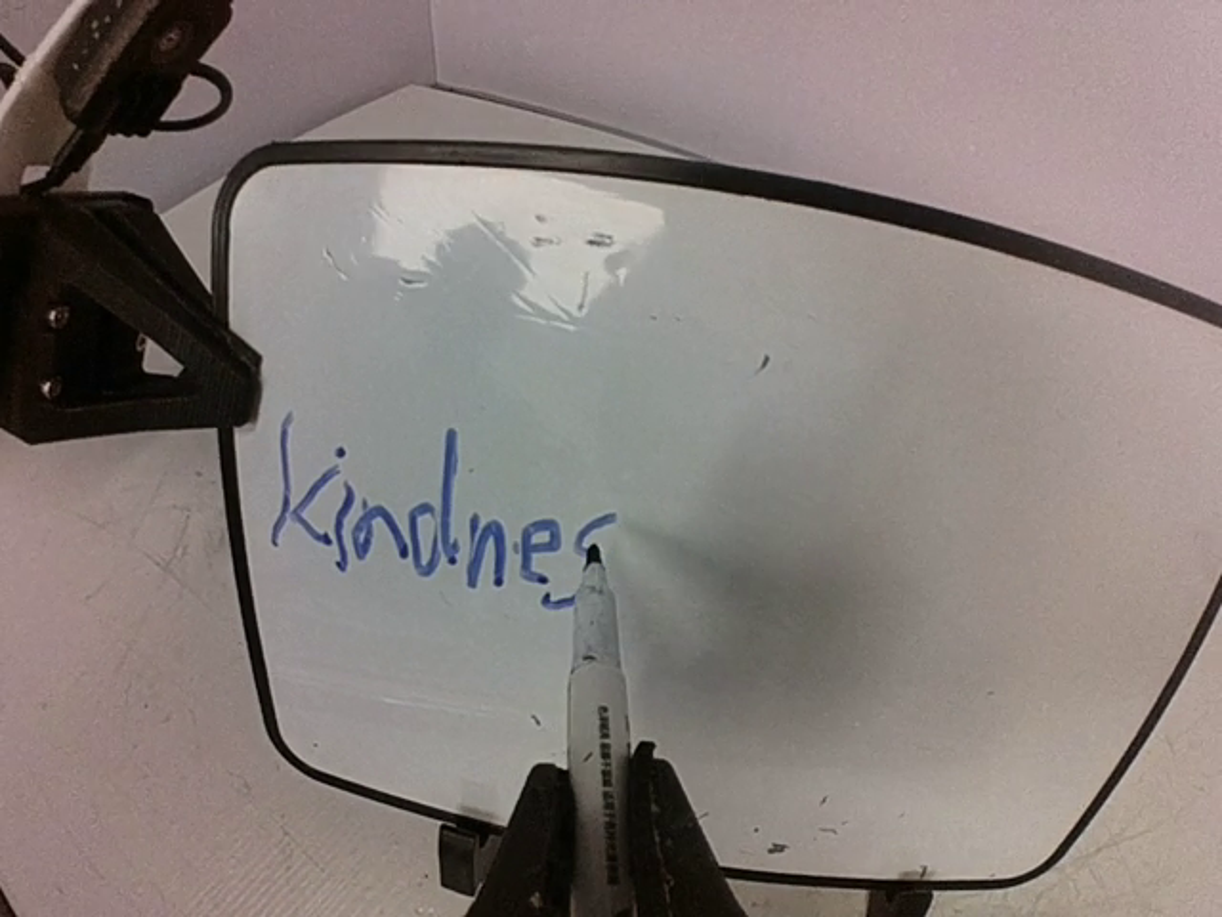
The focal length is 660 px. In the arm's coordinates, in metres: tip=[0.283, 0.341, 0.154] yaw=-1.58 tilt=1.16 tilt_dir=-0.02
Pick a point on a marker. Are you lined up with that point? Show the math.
Marker: pixel (600, 749)
Where the gripper would land if it went straight down: (611, 793)
Gap right in the image: about -0.002 m
Gap up in the image: about 0.005 m
Image right, in the arm's axes = (cos(yaw), sin(yaw)) = (cos(-1.58), sin(-1.58)) = (-0.009, -1.000)
Image up, in the arm's axes = (-sin(yaw), cos(yaw)) = (1.000, -0.009)
Move = gap right * image right + gap up * image up = -0.002 * (-0.009, -1.000) + 0.005 * (1.000, -0.009) = (0.005, 0.002) m
New position = tip + move = (0.283, 0.341) + (0.005, 0.002) = (0.288, 0.343) m
Distance to move = sqrt(0.005^2 + 0.002^2) = 0.005 m
Lined up (within 0.02 m)? 0.005 < 0.02, so yes
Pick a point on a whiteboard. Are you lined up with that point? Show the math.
Whiteboard: pixel (884, 453)
Where the gripper would land if it went straight down: (611, 793)
Gap right in the image: about 0.061 m
Gap up in the image: about 0.068 m
Image right, in the arm's axes = (cos(yaw), sin(yaw)) = (cos(-1.58), sin(-1.58)) = (-0.009, -1.000)
Image up, in the arm's axes = (-sin(yaw), cos(yaw)) = (1.000, -0.009)
Move = gap right * image right + gap up * image up = 0.061 * (-0.009, -1.000) + 0.068 * (1.000, -0.009) = (0.067, -0.062) m
New position = tip + move = (0.283, 0.341) + (0.067, -0.062) = (0.350, 0.279) m
Distance to move = sqrt(0.067^2 + (-0.062)^2) = 0.091 m
Lined up (within 0.02 m)? 0.091 >= 0.02, so no
